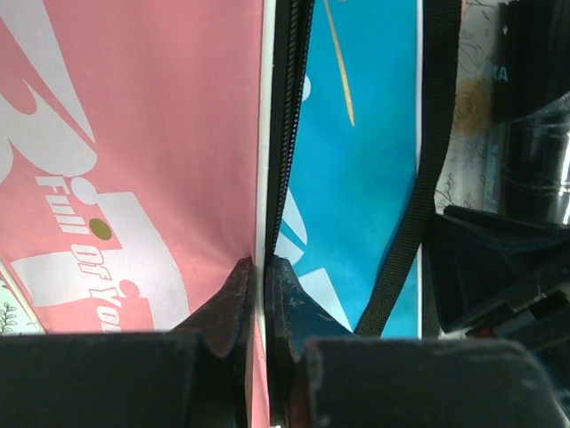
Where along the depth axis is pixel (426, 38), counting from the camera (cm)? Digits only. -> 21.2
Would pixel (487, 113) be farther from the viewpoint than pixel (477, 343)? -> Yes.
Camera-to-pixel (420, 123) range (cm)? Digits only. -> 22.9
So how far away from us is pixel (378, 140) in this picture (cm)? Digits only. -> 22.8
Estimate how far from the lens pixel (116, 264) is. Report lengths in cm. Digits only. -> 22.9
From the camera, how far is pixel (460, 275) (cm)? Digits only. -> 21.8
